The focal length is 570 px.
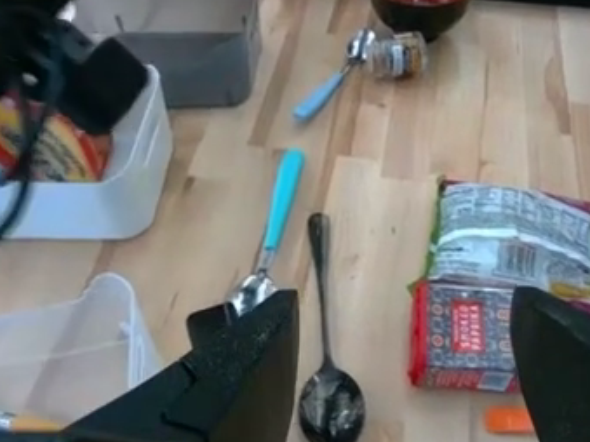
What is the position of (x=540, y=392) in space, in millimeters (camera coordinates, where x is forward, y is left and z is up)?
(88, -40, -28)

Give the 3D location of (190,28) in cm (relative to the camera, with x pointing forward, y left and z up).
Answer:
(64.4, 11.5, 21.6)

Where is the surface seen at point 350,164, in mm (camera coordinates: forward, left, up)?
(524, -53, 53)

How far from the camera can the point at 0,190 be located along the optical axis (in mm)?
438

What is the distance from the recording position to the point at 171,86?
565 mm

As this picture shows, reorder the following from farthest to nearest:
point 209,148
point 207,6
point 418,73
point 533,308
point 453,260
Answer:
point 207,6 > point 418,73 > point 209,148 > point 453,260 > point 533,308

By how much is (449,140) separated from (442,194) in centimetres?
9.4

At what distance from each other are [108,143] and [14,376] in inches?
7.43

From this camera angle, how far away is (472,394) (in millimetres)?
388

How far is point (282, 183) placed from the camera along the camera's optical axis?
1.650 feet

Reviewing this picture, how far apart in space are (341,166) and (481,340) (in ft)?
0.72

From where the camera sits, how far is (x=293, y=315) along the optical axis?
0.316ft

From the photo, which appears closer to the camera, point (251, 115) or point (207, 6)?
point (251, 115)

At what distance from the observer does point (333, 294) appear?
445 mm

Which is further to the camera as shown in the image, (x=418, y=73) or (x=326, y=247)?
(x=418, y=73)

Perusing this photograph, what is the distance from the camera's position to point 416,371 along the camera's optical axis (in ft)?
1.21

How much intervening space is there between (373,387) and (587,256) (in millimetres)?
192

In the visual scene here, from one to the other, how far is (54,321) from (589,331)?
44.2 cm

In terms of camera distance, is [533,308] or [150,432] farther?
[533,308]

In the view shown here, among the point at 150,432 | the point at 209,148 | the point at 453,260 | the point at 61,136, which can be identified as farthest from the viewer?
the point at 209,148

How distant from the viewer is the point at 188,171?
0.54 meters

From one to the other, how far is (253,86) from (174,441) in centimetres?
55.6

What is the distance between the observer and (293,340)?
0.10m
